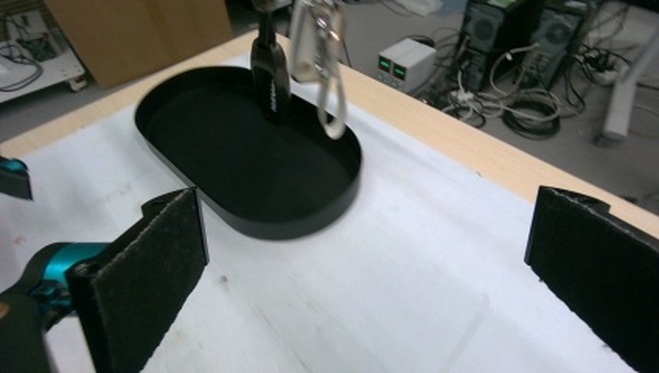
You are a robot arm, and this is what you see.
the black post seen at (269, 78) camera distance: 0.348 metres
point (453, 177) vs point (591, 151) farther: point (591, 151)
true distance point (453, 177) to the black post seen at (269, 78): 0.212 metres
